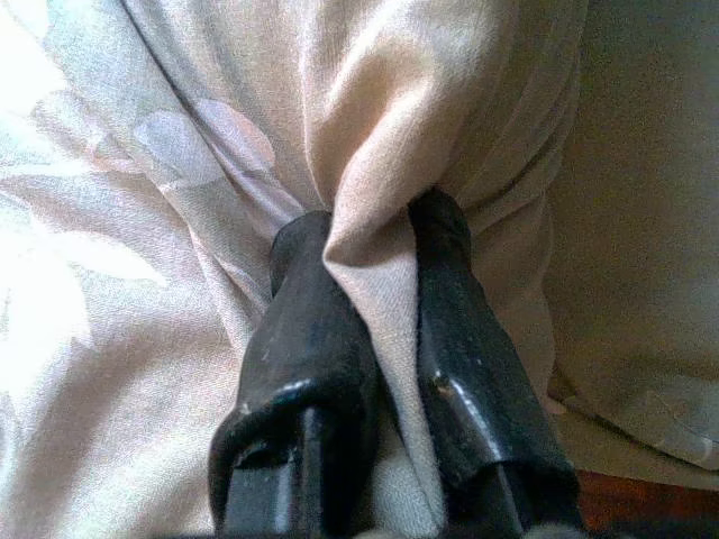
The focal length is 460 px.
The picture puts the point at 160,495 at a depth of 83 mm.
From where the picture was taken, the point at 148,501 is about 82 mm away.
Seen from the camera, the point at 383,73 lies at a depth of 60 mm.
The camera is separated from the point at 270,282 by 84 mm.
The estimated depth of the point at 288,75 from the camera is 76 mm.
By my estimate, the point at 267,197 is 84 mm from the camera.
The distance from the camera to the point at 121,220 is 87 mm.
